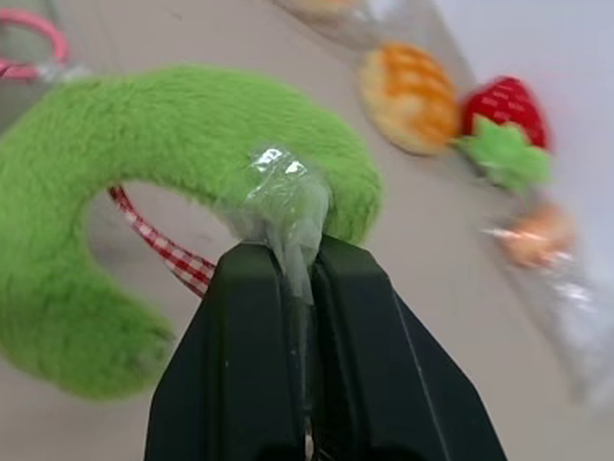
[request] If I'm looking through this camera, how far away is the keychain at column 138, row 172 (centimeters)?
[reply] 10.6 centimeters
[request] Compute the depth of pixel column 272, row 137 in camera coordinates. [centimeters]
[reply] 10.6 centimeters
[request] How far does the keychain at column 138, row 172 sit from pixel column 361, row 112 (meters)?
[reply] 0.414 meters
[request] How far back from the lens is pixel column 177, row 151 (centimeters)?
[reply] 10.5 centimeters
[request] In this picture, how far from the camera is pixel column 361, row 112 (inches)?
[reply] 19.9 inches
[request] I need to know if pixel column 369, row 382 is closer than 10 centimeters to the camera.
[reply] Yep
